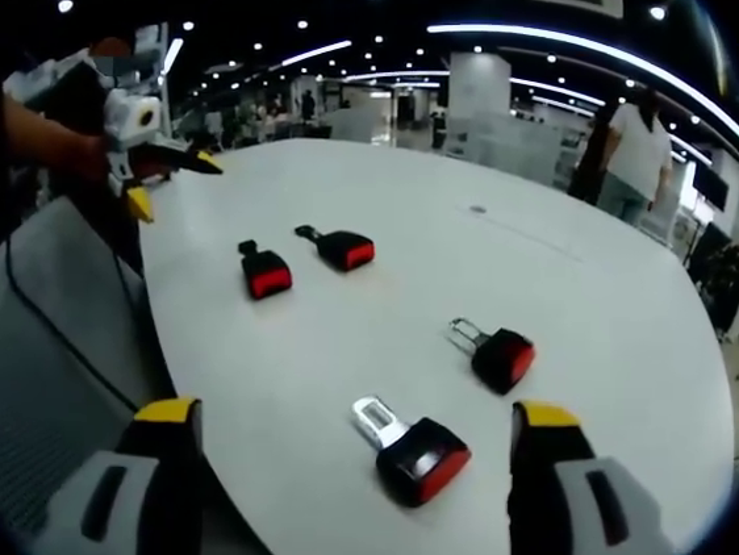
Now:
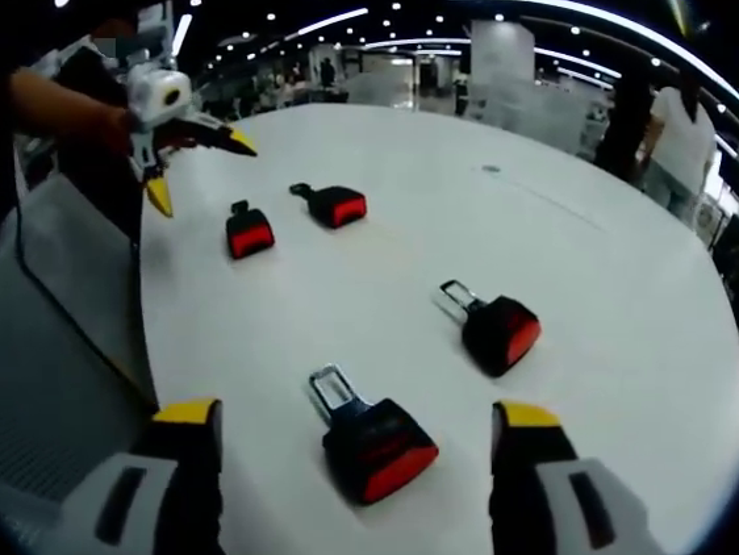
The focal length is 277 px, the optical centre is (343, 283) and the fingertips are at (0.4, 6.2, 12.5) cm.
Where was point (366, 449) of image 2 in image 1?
[413, 460]
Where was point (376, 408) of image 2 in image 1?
[417, 426]
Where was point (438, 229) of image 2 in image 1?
[437, 270]
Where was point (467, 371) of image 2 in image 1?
[477, 392]
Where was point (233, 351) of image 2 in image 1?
[271, 387]
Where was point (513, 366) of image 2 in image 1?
[515, 385]
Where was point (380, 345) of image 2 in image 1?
[405, 375]
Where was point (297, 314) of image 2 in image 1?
[327, 352]
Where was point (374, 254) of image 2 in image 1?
[385, 295]
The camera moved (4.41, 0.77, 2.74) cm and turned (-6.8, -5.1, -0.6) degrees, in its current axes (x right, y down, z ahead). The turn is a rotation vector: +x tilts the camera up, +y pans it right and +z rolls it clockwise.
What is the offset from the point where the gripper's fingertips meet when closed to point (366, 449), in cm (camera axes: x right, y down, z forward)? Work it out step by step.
In image 1: (413, 460)
Lens distortion: too large to triangulate
Depth ≈ 11.6 cm
Right of the camera ≈ 1.1 cm
Down from the camera ≈ 8.0 cm
Offset = (right, down, depth) - fingertips = (1.1, 8.0, 11.6) - (0.4, 6.2, 12.5) = (0.7, 1.8, -0.9) cm
Would closing now pinch that exact spot? no
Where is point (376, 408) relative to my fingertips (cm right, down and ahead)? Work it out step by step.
In image 1: (417, 426)
Lens distortion: too large to triangulate
Depth ≈ 13.6 cm
Right of the camera ≈ 1.8 cm
Down from the camera ≈ 6.6 cm
Offset = (right, down, depth) - fingertips = (1.8, 6.6, 13.6) - (0.4, 6.2, 12.5) = (1.4, 0.4, 1.1) cm
Would closing now pinch that exact spot? maybe
